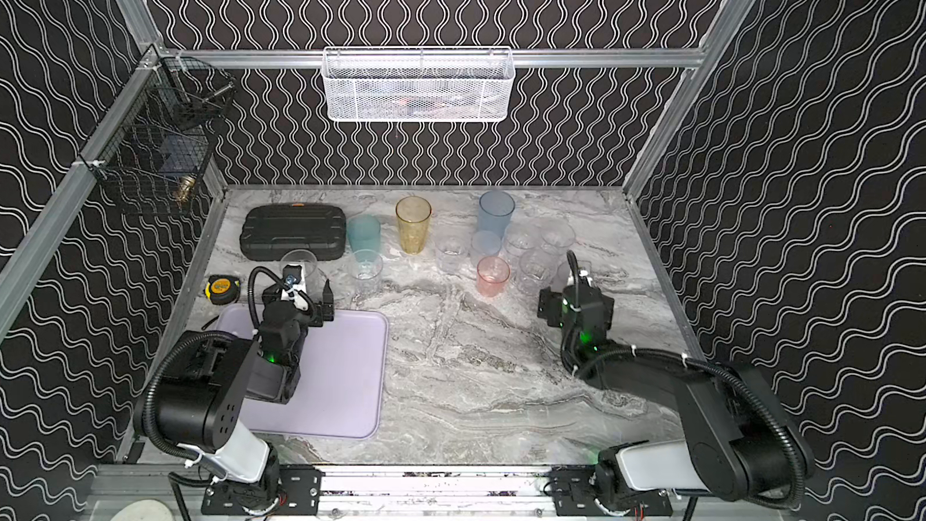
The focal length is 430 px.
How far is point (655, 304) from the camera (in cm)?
100.1
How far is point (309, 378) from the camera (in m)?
0.922
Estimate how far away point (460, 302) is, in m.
1.002
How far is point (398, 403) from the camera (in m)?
0.860
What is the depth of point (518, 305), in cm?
99.8
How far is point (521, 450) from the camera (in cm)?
80.6
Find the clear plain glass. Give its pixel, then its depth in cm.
(452, 246), 107.5 cm
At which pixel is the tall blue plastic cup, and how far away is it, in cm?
(496, 208), 98.3 cm
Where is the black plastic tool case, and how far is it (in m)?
(318, 233), 1.025 m
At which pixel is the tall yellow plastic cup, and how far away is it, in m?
(414, 220), 0.975 m
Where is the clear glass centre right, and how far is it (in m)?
(523, 244), 1.085 m
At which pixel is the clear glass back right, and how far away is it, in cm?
(557, 235), 107.0 cm
